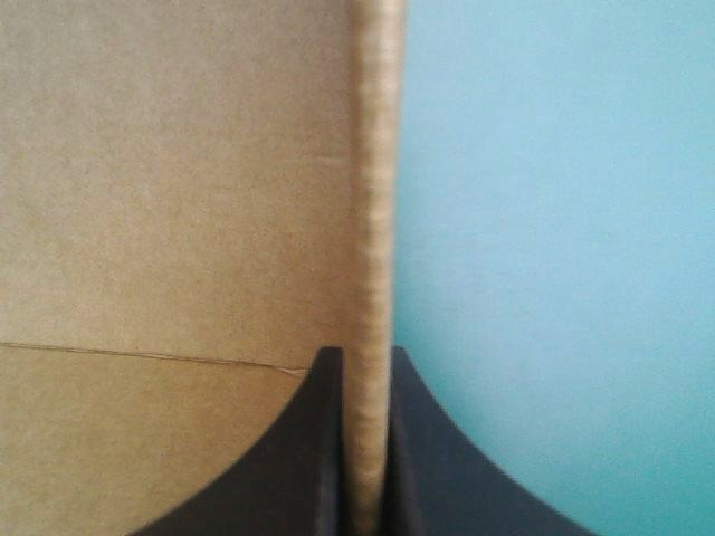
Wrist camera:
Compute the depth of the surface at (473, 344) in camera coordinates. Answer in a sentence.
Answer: Its depth is about 309 mm.
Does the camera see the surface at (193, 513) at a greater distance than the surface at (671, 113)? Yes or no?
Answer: No
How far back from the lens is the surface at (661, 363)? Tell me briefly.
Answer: Maybe 304 mm.
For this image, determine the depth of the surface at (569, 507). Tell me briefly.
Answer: Looks like 301 mm.
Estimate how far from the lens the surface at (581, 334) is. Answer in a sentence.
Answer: I'd say 307 mm.
